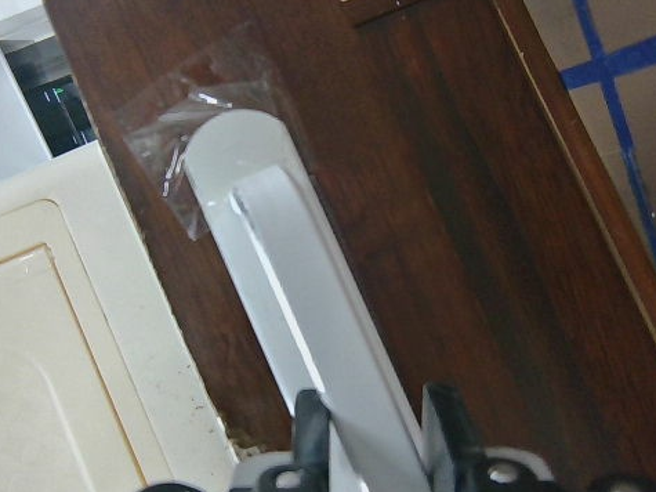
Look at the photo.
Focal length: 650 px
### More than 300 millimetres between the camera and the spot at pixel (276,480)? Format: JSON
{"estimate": false}

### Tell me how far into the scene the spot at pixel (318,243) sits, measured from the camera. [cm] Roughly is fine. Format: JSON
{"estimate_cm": 14}

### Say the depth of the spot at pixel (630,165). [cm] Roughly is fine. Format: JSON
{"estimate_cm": 27}

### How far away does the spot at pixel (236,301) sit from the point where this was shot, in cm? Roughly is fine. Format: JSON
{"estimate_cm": 17}

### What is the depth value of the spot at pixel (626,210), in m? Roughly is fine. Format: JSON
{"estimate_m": 0.29}

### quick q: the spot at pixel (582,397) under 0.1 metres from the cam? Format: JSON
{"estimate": false}

